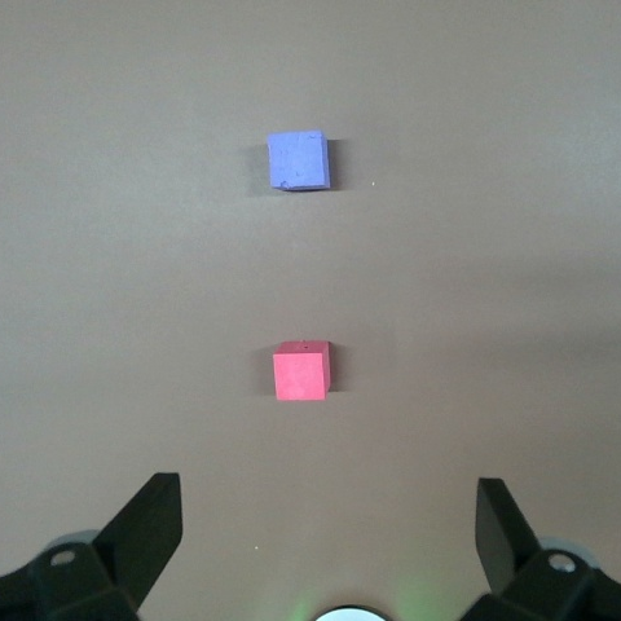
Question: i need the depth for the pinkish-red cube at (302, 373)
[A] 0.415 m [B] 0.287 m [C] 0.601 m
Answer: C

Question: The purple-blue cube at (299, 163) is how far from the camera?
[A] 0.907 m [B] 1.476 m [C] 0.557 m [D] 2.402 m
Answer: C

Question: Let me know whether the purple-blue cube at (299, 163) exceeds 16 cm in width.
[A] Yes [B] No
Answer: B

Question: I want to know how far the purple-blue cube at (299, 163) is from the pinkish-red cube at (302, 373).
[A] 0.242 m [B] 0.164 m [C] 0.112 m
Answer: A

